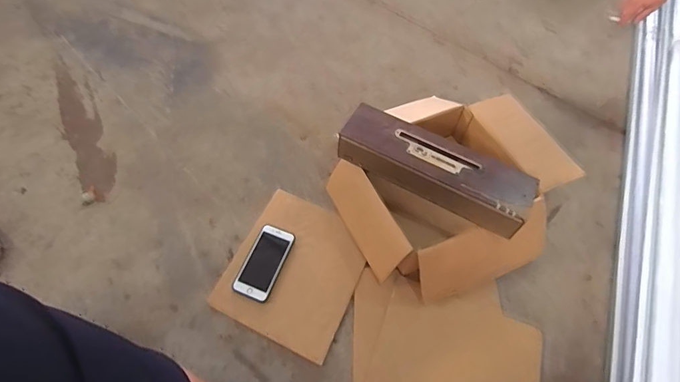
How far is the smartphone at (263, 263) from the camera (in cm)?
85.7
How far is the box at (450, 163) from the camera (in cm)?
79.6
